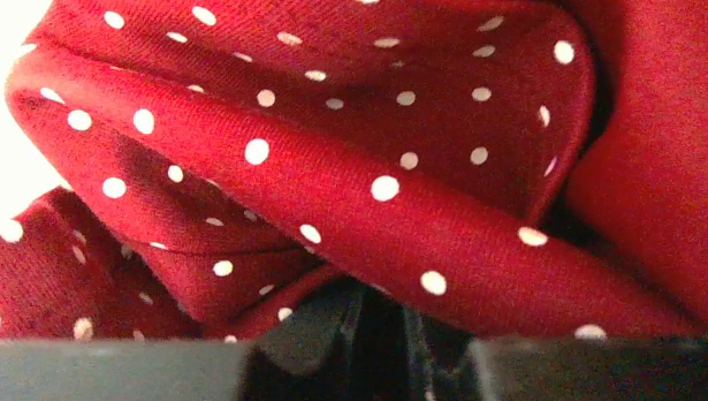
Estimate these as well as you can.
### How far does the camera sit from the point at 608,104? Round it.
9 centimetres or so.

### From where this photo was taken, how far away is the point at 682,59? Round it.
Looks like 7 centimetres.

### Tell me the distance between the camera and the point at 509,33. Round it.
About 9 centimetres from the camera.

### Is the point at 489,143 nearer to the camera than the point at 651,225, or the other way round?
The point at 651,225, I think.

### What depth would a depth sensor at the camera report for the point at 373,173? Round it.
About 8 centimetres from the camera.

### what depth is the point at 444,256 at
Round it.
Estimated at 8 centimetres.

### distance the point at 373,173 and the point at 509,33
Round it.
I get 4 centimetres.

